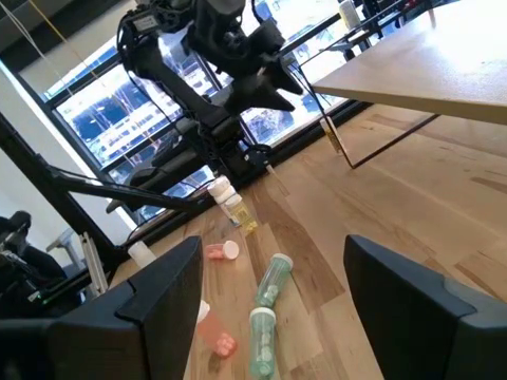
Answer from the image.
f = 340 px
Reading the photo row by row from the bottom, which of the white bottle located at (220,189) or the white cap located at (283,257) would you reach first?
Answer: The white cap
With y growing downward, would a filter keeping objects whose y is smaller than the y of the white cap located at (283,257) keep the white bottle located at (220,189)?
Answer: Yes
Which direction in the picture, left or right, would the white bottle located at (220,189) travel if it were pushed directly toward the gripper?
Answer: Right
